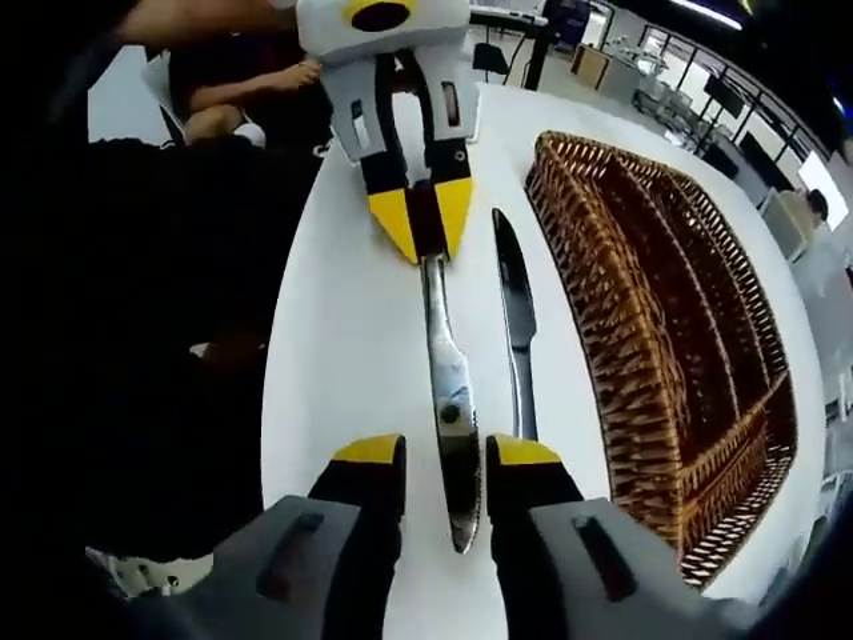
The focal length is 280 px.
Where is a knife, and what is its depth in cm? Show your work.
Position in the image: (448, 366)
Endpoints: (434, 406), (473, 400)
Size in pixels = sqrt((473 - 434)^2 + (406 - 400)^2) = 39 px
Physical size ≈ 2.0 cm
Depth = focal length * physical size / size in pixels = 280 * 2.0 / 39 = 14.4 cm
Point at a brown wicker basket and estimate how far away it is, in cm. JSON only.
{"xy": [676, 254], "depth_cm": 14.9}
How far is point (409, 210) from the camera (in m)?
0.146
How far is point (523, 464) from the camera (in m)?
0.086
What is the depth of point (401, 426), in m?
0.131
